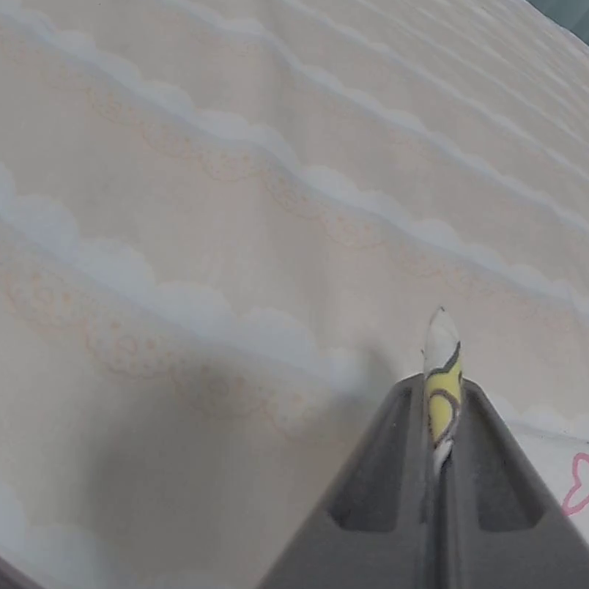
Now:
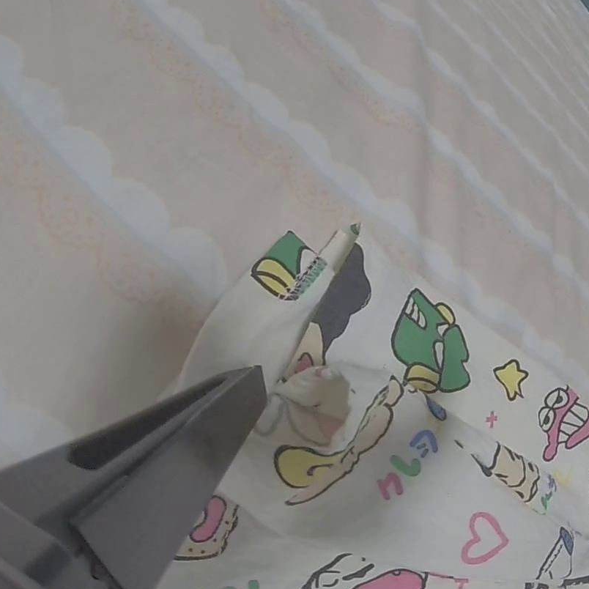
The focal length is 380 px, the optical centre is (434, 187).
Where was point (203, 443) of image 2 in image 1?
on the gripper
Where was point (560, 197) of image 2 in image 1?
[586, 315]
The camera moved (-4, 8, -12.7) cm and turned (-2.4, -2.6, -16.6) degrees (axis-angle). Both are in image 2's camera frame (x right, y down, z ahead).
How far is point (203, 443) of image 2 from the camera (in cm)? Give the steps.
In image 1: it moves with the camera, so can't triangulate
Estimated depth ≈ 6.2 cm
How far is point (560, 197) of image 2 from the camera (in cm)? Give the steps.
In image 1: (586, 315)
Lens distortion: too large to triangulate
Estimated depth ≈ 33.2 cm
